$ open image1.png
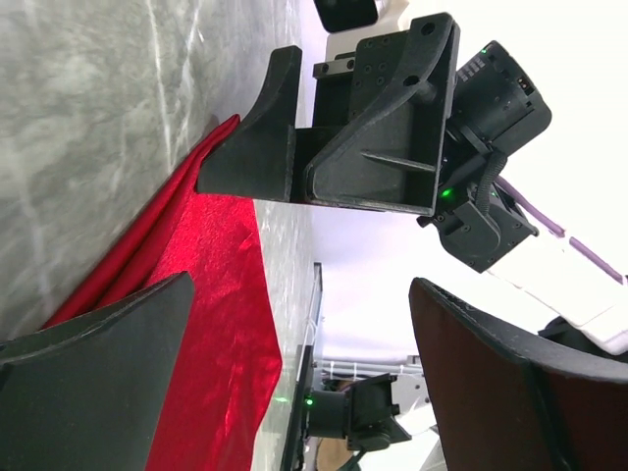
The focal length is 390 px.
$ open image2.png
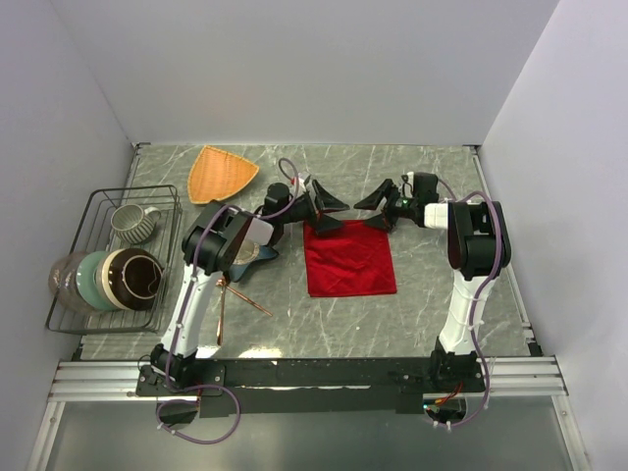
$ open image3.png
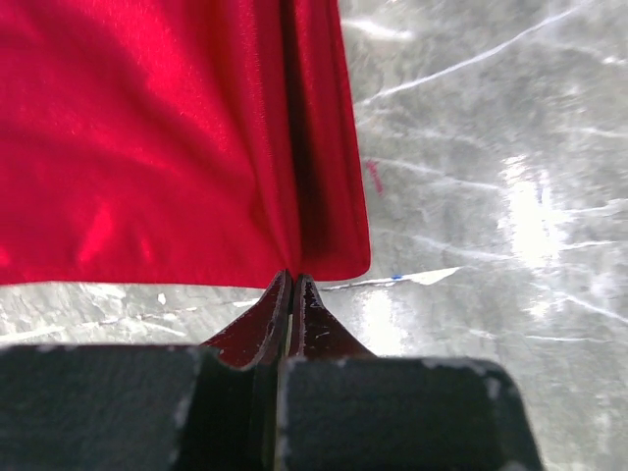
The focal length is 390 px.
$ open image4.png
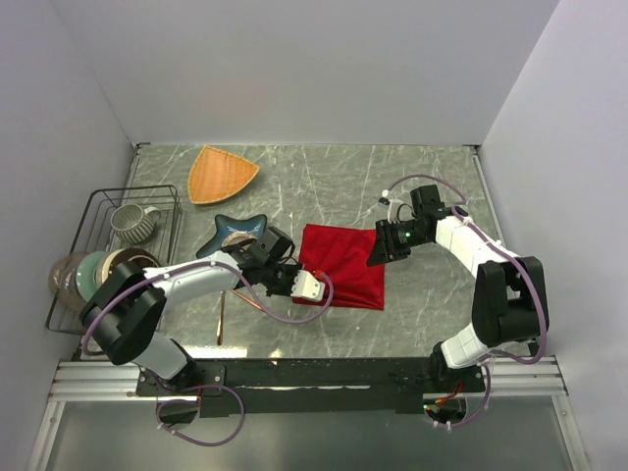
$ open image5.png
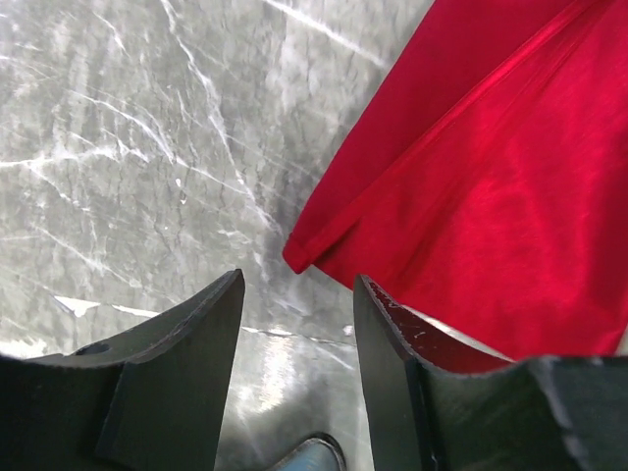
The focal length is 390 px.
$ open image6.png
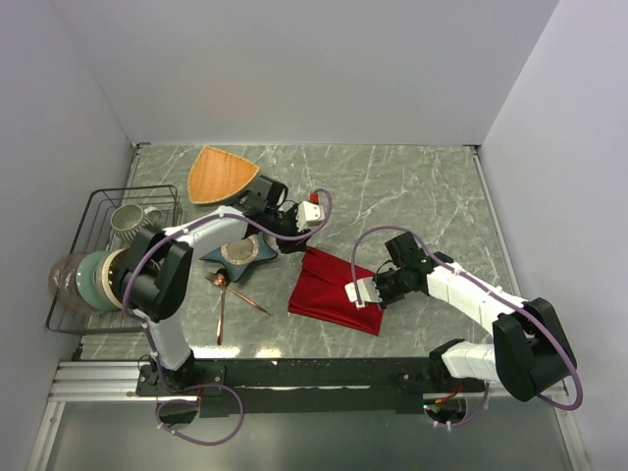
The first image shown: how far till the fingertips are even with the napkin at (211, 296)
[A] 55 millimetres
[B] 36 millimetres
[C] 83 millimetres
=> [B] 36 millimetres
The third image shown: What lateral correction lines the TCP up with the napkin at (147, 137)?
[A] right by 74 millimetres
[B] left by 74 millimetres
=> [B] left by 74 millimetres
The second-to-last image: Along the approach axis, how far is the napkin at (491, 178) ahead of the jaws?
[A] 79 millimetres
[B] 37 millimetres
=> [A] 79 millimetres
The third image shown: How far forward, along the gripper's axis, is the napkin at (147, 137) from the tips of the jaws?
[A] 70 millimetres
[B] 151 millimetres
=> [A] 70 millimetres
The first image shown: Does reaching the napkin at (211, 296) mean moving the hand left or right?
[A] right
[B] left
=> [B] left
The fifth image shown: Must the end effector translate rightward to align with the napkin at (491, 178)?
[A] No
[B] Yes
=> [B] Yes
